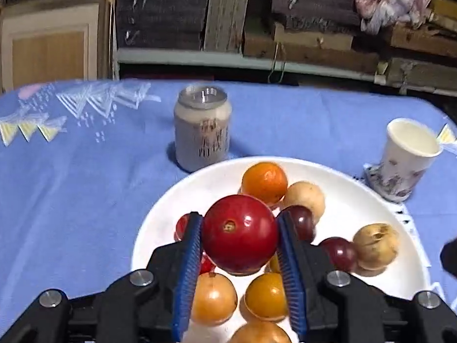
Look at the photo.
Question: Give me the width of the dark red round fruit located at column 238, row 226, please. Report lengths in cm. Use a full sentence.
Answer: Side to side, the width of the dark red round fruit located at column 238, row 226 is about 3.0 centimetres.

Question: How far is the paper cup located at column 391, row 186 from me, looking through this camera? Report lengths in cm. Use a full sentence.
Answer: The paper cup located at column 391, row 186 appears at a camera distance of 33.1 centimetres.

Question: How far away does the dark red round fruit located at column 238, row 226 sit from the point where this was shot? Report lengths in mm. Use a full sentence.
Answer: The depth of the dark red round fruit located at column 238, row 226 is 107 millimetres.

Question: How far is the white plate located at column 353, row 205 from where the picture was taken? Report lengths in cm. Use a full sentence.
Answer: The distance from the camera to the white plate located at column 353, row 205 is 30.6 centimetres.

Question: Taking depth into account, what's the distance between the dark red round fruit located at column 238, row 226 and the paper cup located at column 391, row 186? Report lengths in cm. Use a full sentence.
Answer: From the dark red round fruit located at column 238, row 226 to the paper cup located at column 391, row 186 it is 29.1 centimetres.

